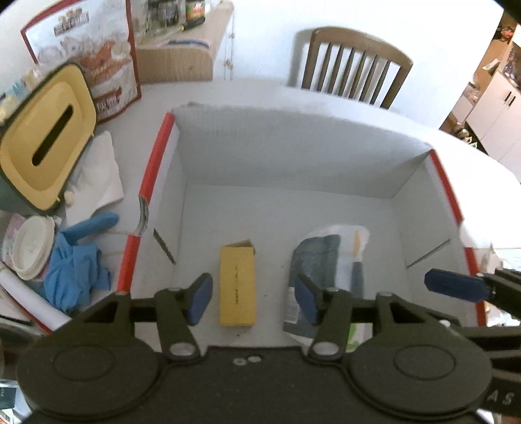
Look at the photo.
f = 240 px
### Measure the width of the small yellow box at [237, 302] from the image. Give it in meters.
0.030 m

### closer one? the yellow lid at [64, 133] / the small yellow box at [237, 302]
the small yellow box

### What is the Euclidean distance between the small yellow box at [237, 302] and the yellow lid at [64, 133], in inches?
11.5 in

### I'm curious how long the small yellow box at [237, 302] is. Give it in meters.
0.069 m

